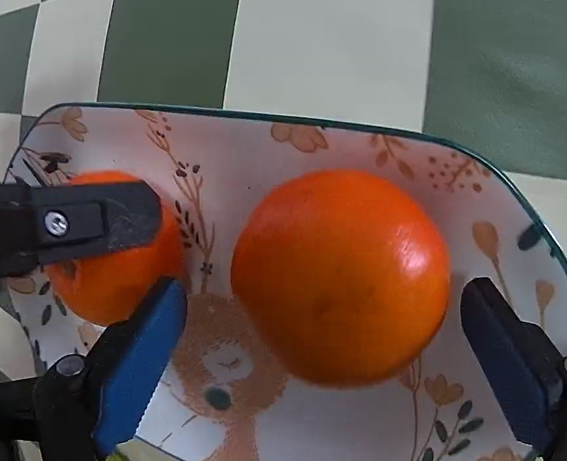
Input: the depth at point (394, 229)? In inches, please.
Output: 3.7
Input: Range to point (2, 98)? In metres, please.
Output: 0.227
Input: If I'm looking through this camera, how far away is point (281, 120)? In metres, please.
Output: 0.123
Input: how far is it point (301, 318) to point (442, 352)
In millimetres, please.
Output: 68
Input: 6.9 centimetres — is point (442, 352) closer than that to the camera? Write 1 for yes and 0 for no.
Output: 0
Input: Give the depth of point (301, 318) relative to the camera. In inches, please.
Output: 3.9
